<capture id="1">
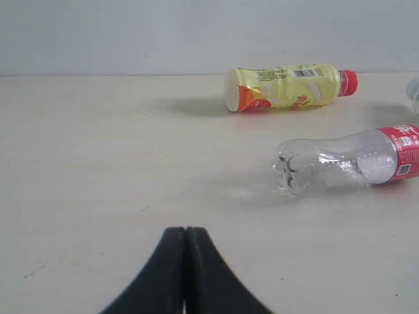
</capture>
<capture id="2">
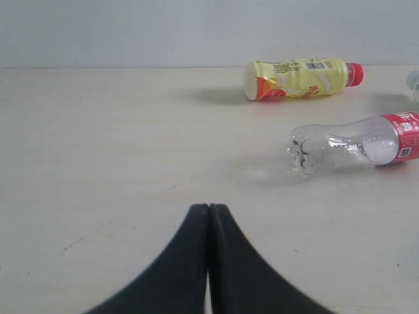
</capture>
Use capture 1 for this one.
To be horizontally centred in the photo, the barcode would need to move left.
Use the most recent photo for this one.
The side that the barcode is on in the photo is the right.
